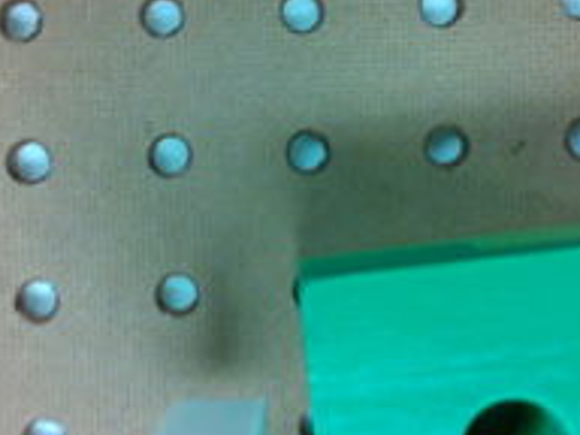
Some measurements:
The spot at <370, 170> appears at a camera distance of 0.17 meters.
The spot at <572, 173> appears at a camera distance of 0.17 meters.
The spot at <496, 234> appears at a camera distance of 0.17 meters.
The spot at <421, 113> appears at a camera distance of 0.17 meters.
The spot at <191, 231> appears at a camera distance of 0.17 meters.
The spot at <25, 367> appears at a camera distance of 0.17 meters.
